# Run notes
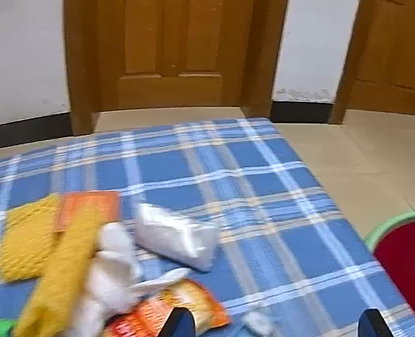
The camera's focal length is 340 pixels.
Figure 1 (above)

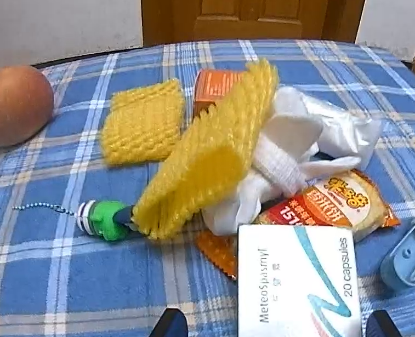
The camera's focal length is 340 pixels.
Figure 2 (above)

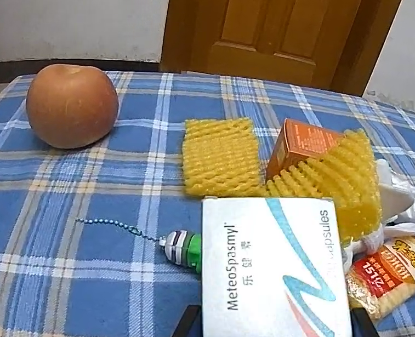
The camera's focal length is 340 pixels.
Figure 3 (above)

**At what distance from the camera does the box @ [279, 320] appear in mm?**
roughly 96 mm

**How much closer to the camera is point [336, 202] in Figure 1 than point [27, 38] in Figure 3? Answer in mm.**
246 mm

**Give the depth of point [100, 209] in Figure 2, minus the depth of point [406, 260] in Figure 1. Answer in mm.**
-199 mm

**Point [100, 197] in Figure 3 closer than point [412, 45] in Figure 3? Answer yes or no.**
yes

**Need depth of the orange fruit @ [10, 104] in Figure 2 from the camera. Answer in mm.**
roughly 230 mm

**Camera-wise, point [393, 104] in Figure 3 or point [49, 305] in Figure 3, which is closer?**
point [49, 305] in Figure 3

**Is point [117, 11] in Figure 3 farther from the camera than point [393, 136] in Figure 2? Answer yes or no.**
yes

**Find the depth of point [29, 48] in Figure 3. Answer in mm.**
roughly 1490 mm

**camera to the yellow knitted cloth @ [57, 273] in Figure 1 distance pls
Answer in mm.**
roughly 153 mm

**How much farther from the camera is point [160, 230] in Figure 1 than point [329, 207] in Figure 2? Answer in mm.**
89 mm

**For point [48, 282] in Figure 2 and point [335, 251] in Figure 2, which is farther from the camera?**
point [48, 282] in Figure 2

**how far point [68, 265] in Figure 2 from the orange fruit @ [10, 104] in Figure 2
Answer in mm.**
roughly 144 mm

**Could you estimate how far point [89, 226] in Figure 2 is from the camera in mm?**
roughly 173 mm

